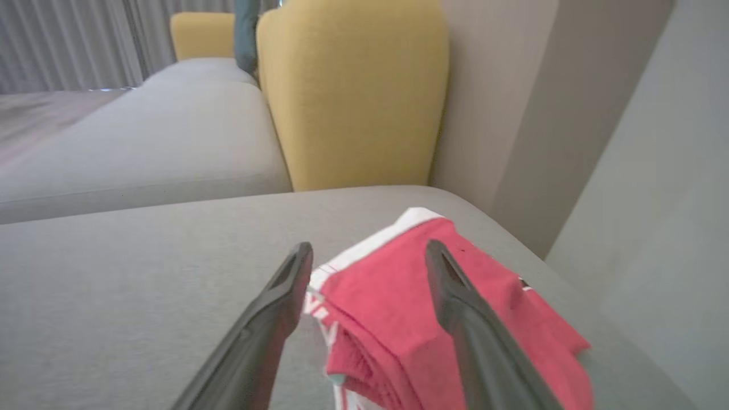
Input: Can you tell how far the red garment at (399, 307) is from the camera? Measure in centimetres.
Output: 15.1 centimetres.
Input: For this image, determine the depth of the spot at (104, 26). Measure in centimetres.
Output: 255.3 centimetres.
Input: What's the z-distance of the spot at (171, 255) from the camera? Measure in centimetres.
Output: 29.2 centimetres.
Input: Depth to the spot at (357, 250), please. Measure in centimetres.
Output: 18.6 centimetres.
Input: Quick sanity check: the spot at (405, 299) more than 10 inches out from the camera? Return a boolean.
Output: False
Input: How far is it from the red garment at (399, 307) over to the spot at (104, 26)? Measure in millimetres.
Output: 4030 millimetres.
